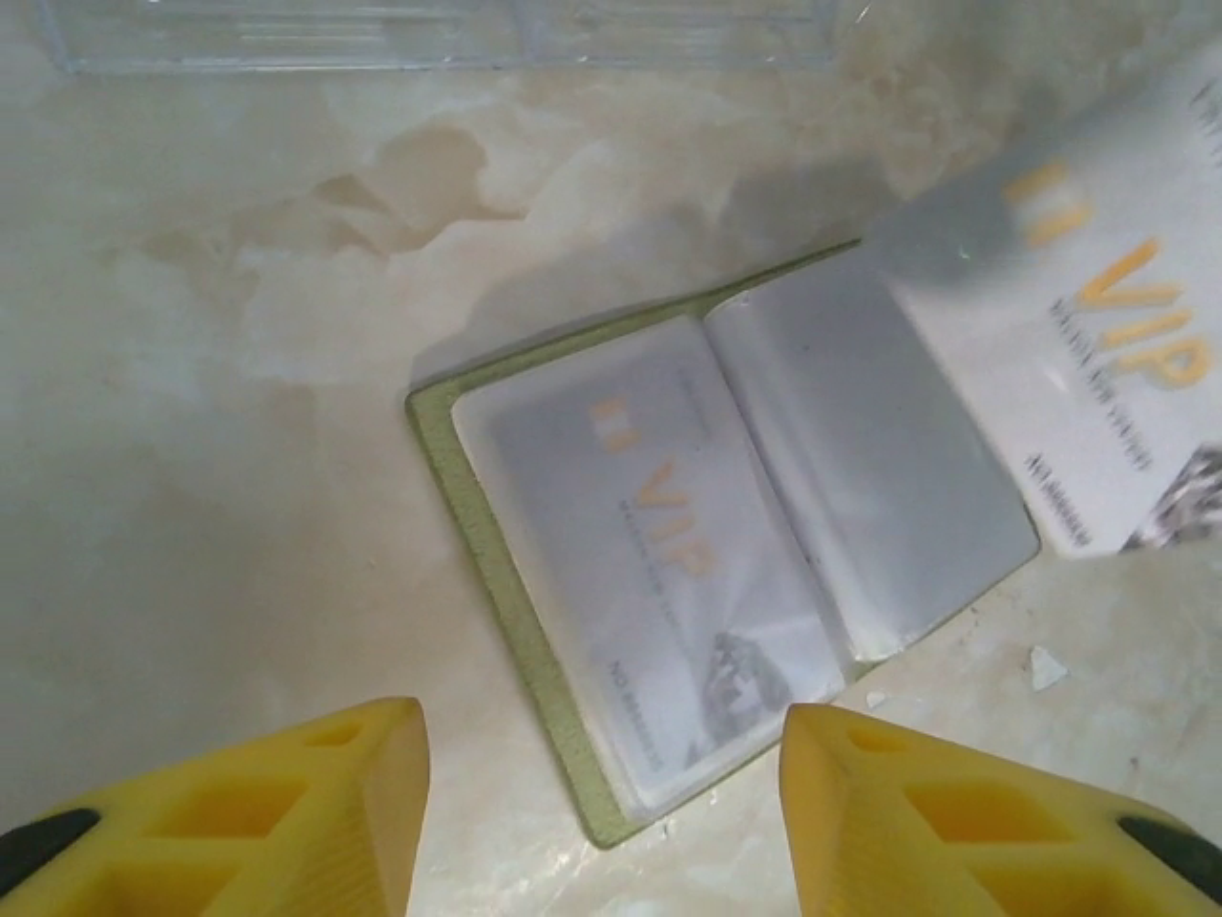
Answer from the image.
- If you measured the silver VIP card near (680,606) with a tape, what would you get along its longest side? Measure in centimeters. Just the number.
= 9.7
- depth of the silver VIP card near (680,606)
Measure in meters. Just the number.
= 0.165
